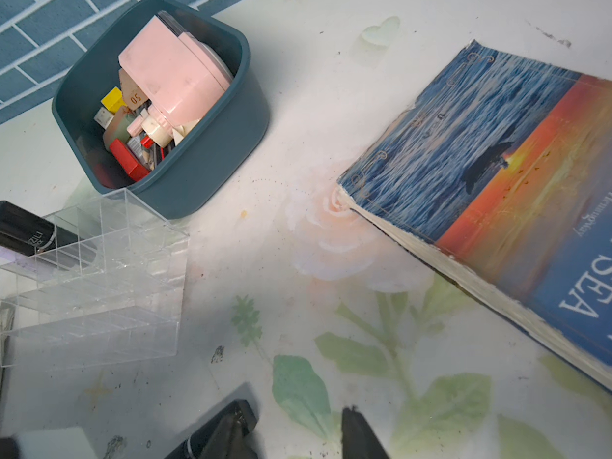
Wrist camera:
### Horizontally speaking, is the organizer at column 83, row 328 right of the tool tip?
Nope.

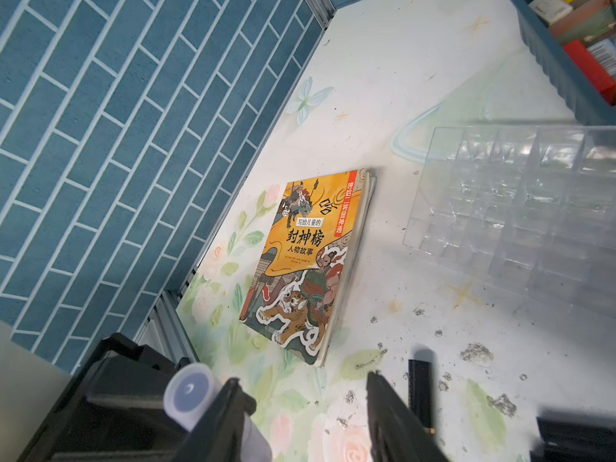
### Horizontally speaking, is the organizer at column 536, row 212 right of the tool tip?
Yep.

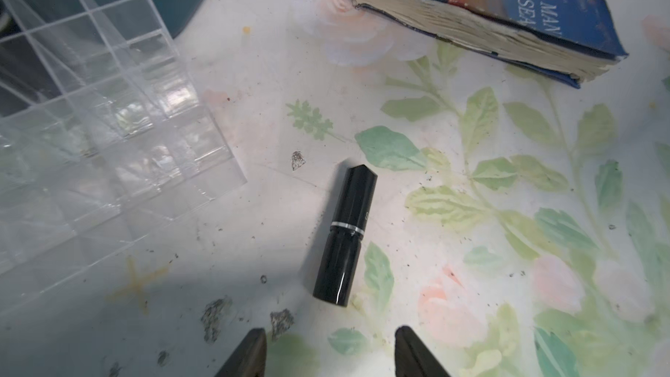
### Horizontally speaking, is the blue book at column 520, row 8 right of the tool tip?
Yep.

